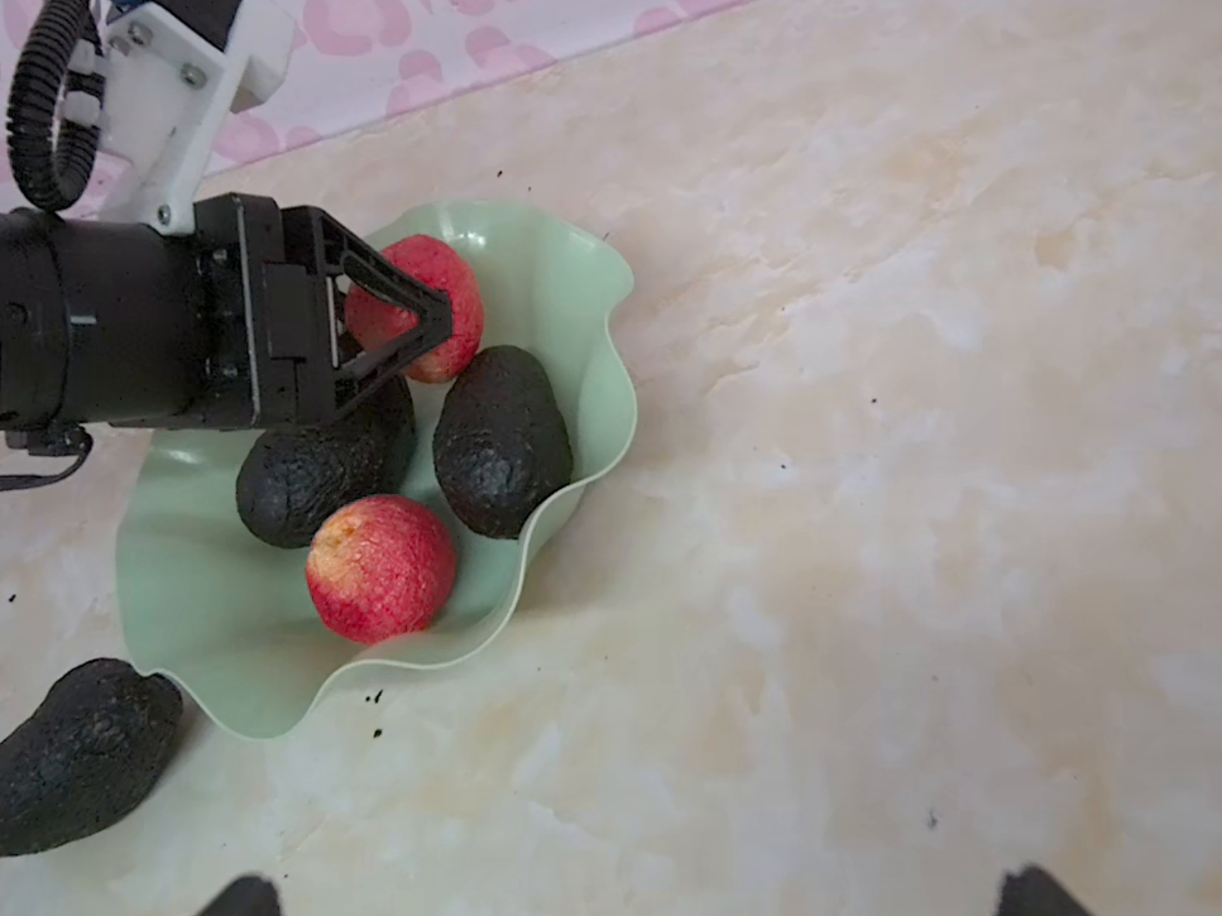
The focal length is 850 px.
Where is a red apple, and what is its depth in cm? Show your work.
Pixel: (379, 556)
Edges: (308, 589), (453, 545)
Apparent size = √((453 - 308)² + (589 - 545)²) = 152 px
True size ≈ 5.4 cm
Depth = focal length · true size / apparent size = 850 · 5.4 / 152 = 30.2 cm
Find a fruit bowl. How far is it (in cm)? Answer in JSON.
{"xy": [220, 614], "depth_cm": 33.2}
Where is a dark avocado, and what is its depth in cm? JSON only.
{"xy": [312, 473], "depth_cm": 34.7}
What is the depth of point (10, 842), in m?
0.320
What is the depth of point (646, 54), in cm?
52.6
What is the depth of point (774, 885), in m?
0.251
